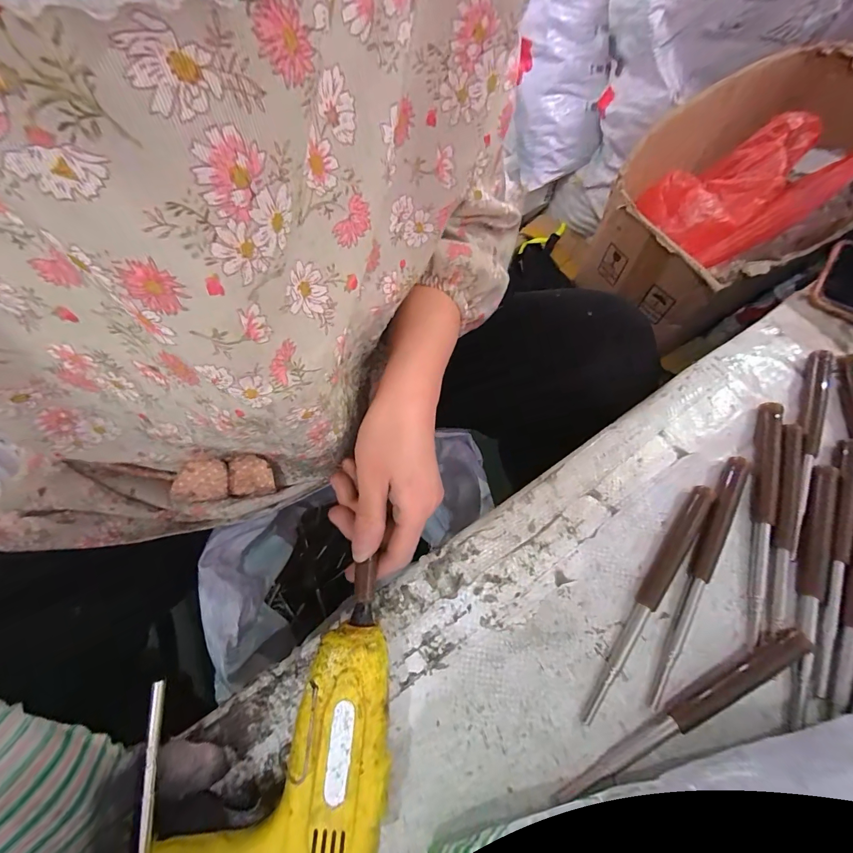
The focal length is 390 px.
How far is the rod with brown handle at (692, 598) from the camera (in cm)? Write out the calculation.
Endpoints: (741, 457), (653, 708)
Real span: about 18.0 cm
Span in the image = sqrt((741 - 653)^2 + (708 - 457)^2) = 266 px
Depth = focal length * real span / span in the image = 390 * 18.0 / 266 = 26.4 cm
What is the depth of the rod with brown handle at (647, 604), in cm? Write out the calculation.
Endpoints: (705, 487), (583, 725)
Real span: about 17.5 cm
Span in the image = sqrt((705 - 583)^2 + (725 - 487)^2) = 267 px
Depth = focal length * real span / span in the image = 390 * 17.5 / 267 = 25.6 cm
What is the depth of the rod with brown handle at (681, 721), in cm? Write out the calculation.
Endpoints: (554, 794), (803, 634)
Real span: about 17.9 cm
Span in the image = sqrt((803 - 554)^2 + (794 - 634)^2) = 296 px
Depth = focal length * real span / span in the image = 390 * 17.9 / 296 = 23.6 cm
